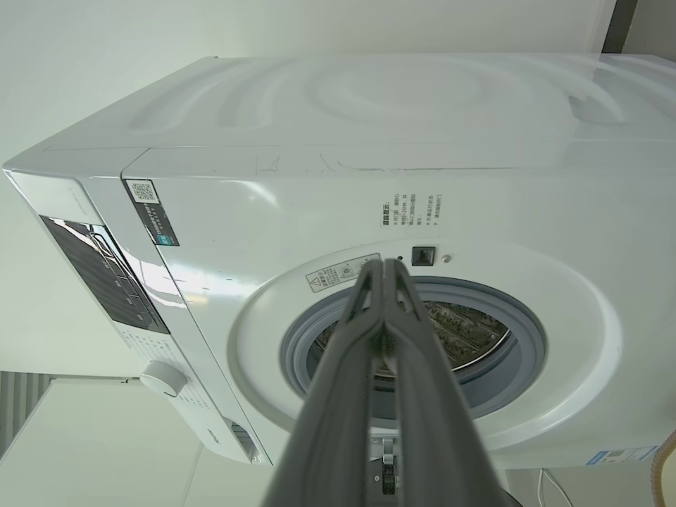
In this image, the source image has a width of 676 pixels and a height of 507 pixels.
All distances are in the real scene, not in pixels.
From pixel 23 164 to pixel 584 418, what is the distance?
2.394ft

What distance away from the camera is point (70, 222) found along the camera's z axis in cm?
32.5

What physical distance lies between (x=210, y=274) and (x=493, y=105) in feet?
1.139

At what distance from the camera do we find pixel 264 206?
286 millimetres

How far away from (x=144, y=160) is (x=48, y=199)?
3.47 inches

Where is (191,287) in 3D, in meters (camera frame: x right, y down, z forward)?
(-0.142, 0.033, 0.358)

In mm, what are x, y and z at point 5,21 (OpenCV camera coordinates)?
(-725, -506, 781)

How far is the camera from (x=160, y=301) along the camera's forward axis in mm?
377

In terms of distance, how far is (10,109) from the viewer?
92.5cm

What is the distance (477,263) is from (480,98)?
21.2 centimetres

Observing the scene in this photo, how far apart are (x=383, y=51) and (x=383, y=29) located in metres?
0.043

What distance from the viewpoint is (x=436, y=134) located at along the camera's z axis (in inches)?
11.95

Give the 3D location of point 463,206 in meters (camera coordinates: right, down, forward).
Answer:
(0.100, -0.038, 0.266)

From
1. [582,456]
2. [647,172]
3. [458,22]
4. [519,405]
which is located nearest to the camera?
[647,172]

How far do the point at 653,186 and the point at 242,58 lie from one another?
71.7 centimetres

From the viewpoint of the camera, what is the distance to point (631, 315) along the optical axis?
12.85 inches

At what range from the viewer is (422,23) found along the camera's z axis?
69.3 centimetres

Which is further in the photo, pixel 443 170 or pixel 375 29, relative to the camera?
pixel 375 29

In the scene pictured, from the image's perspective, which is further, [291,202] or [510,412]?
[510,412]

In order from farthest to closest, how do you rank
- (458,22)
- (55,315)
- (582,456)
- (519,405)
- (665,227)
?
(55,315) → (458,22) → (582,456) → (519,405) → (665,227)

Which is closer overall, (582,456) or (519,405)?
(519,405)

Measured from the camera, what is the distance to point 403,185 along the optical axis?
261 mm

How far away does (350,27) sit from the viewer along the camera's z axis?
718 mm
